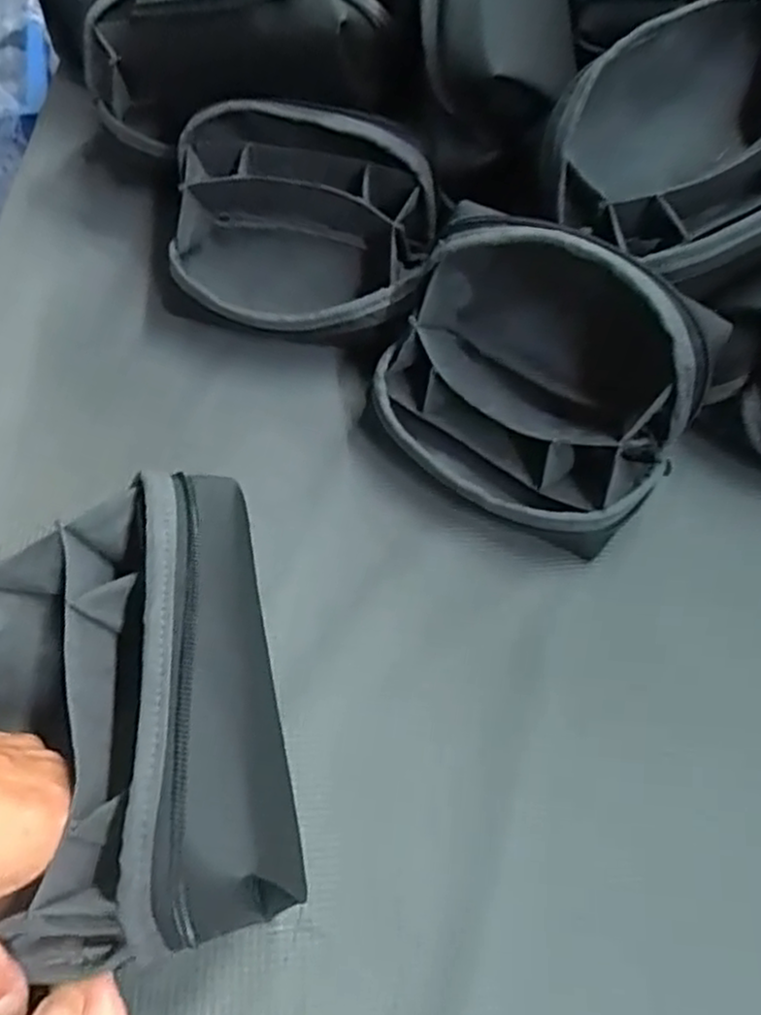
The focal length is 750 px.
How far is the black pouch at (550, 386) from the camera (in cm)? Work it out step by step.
Opposite edges: (402, 334), (669, 469)
Physical span ≈ 15.9 cm
Apparent span = √((669 - 402)² + (469 - 334)²) = 299 px
Distance from the camera = focal length × physical span / apparent span = 750 × 15.9 / 299 = 39.9 cm
